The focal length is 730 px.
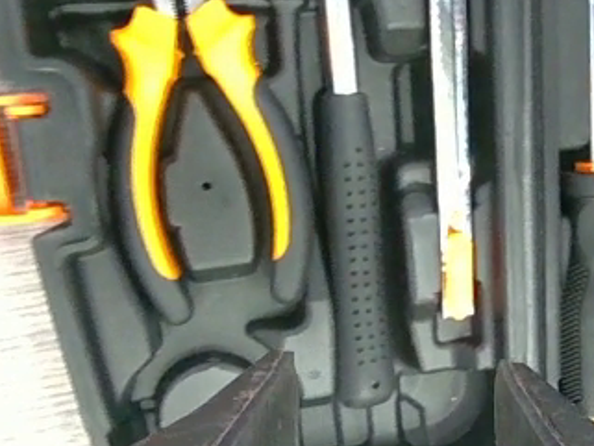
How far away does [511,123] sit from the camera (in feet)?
0.747

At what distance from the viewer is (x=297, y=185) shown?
0.226 meters

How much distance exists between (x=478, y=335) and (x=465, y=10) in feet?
0.352

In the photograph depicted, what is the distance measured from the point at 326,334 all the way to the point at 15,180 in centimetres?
10.7

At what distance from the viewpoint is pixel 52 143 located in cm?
20.9

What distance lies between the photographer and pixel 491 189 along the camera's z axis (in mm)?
234

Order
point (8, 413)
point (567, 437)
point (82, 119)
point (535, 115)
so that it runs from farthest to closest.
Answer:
point (8, 413), point (535, 115), point (82, 119), point (567, 437)

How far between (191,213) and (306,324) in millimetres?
52

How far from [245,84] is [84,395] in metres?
0.103

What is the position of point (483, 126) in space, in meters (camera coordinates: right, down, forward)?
(0.060, -0.031, 0.230)

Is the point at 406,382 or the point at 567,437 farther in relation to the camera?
the point at 406,382

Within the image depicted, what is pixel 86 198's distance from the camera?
0.212 metres

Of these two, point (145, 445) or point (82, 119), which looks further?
point (82, 119)

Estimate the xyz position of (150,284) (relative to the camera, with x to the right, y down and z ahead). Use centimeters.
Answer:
(-4.3, 1.9, 22.5)

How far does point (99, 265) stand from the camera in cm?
22.0

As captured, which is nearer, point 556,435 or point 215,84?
point 556,435

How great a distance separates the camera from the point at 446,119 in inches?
9.02

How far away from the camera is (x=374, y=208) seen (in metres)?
0.236

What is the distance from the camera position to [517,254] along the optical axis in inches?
9.19

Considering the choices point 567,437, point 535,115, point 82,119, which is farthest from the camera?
point 535,115

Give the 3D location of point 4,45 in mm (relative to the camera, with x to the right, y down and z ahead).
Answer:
(-74, -45, 202)

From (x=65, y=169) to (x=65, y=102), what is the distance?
1.8cm

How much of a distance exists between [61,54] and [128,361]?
9.0cm
